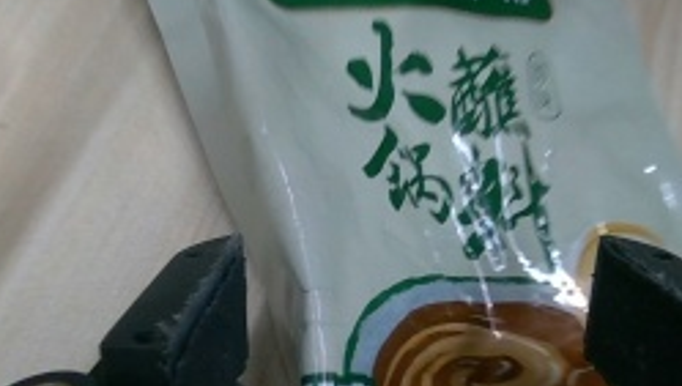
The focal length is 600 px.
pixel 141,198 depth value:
12.6 centimetres
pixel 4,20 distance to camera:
14.3 centimetres
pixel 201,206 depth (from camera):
12.7 centimetres
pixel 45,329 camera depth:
11.1 centimetres
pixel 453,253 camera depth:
11.6 centimetres
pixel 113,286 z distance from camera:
11.7 centimetres
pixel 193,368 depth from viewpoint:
7.0 centimetres
